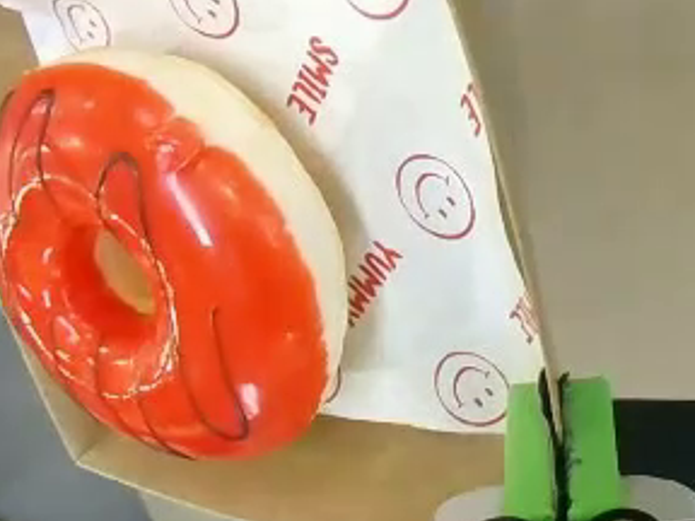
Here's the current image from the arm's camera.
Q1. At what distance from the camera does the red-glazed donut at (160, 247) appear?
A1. The depth is 164 millimetres.

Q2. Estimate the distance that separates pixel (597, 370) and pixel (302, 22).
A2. Around 413 millimetres.

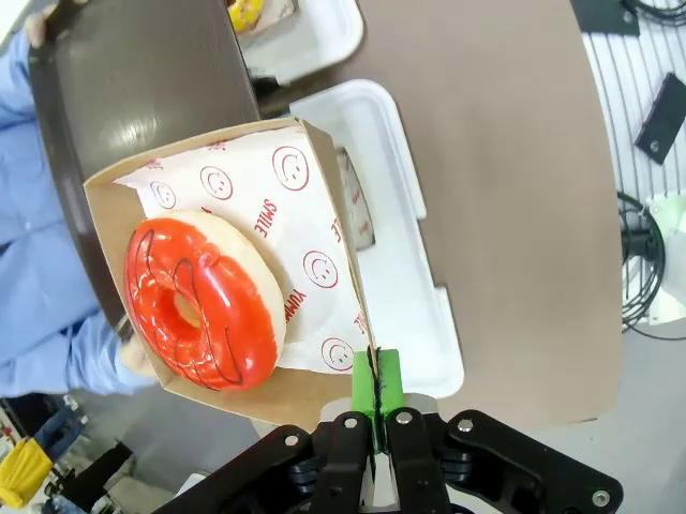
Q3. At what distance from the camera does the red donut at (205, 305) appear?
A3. The depth is 152 millimetres.

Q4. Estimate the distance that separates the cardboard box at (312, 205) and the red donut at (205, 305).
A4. Around 60 millimetres.

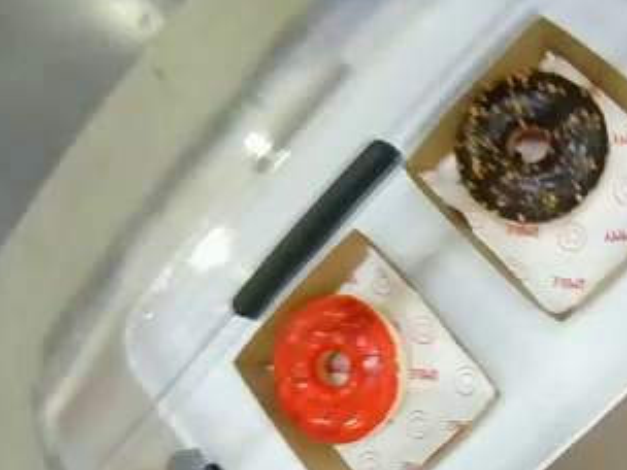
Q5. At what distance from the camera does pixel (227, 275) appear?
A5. The depth is 530 millimetres.

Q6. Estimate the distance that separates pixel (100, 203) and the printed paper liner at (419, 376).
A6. Around 1514 millimetres.

